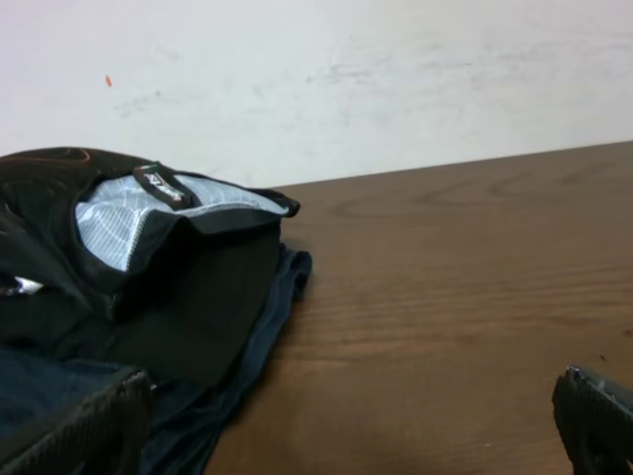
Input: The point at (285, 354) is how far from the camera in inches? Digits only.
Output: 13.3
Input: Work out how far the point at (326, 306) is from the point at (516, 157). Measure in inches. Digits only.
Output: 16.3
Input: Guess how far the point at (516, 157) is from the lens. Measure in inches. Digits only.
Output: 24.2
